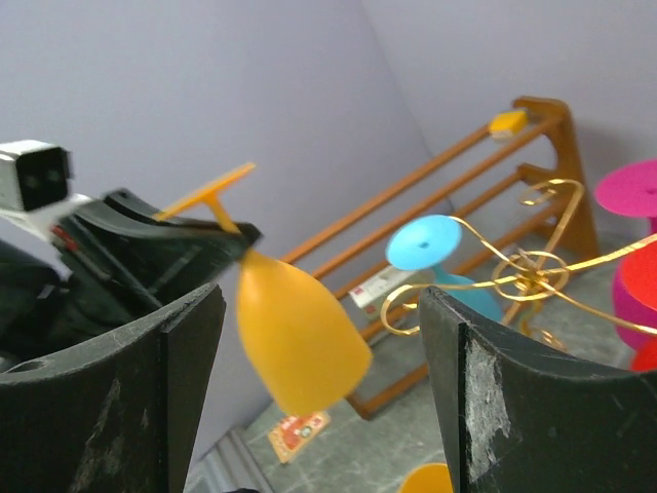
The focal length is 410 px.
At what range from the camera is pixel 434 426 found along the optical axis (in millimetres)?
612

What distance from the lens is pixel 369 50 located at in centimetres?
82.2

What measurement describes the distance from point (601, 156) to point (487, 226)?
21.1 centimetres

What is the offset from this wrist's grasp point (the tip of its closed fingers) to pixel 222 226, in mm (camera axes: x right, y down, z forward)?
(-74, -28, 125)

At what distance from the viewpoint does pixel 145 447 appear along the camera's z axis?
0.088 m

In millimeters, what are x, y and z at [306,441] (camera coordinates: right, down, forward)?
(-52, 344, 699)

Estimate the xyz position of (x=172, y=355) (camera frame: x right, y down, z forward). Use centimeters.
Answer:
(-4.2, 2.9, 10.3)

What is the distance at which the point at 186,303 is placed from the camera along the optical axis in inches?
4.71

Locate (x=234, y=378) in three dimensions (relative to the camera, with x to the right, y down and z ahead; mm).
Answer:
(-202, 268, 799)

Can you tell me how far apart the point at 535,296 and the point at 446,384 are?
242 mm

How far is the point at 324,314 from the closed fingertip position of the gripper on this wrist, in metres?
0.137

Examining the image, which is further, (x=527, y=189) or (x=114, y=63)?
(x=527, y=189)

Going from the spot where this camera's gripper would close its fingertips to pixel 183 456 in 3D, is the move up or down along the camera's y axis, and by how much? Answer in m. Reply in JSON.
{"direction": "down", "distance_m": 0.042}

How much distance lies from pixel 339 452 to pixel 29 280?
535mm

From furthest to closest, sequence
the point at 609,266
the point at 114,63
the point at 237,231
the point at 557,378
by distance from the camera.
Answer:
the point at 609,266
the point at 114,63
the point at 237,231
the point at 557,378

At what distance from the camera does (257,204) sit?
2.503 feet

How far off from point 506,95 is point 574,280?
1.128 feet

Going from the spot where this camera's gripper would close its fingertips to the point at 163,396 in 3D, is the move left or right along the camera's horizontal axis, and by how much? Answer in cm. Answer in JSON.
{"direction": "left", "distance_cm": 3.9}

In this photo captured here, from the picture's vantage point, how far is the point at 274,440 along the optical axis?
73.5cm

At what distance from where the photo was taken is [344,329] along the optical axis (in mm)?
289

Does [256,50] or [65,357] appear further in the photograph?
[256,50]

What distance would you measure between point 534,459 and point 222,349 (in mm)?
769

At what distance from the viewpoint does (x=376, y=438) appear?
2.117 ft

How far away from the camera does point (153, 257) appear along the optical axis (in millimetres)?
281

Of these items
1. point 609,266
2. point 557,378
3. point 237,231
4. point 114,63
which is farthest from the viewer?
point 609,266

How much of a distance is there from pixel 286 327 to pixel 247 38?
60.6 centimetres
